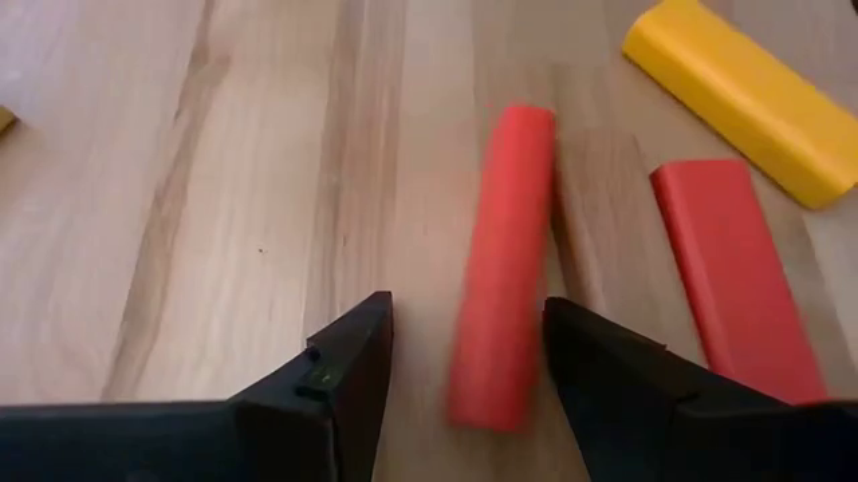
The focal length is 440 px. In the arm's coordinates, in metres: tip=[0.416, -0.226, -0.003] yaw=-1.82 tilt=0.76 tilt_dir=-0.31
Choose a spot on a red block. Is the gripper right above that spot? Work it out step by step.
Red block: at (503, 268)
Going straight down, the gripper lands at: (472, 321)
Gap right in the image ≈ 0.007 m
Gap up in the image ≈ 0.010 m
Image right, in the arm's axes = (cos(yaw), sin(yaw)) = (cos(-1.82), sin(-1.82)) = (-0.247, -0.969)
Image up, in the arm's axes = (-sin(yaw), cos(yaw)) = (0.969, -0.247)
Move = gap right * image right + gap up * image up = 0.007 * (-0.247, -0.969) + 0.010 * (0.969, -0.247) = (0.008, -0.009) m
Goal = tip + move = (0.416, -0.226) + (0.008, -0.009) = (0.424, -0.235) m
Length of the move = sqrt(0.008^2 + (-0.009)^2) = 0.012 m
Lined up (within 0.02 m)? 0.012 < 0.02, so yes
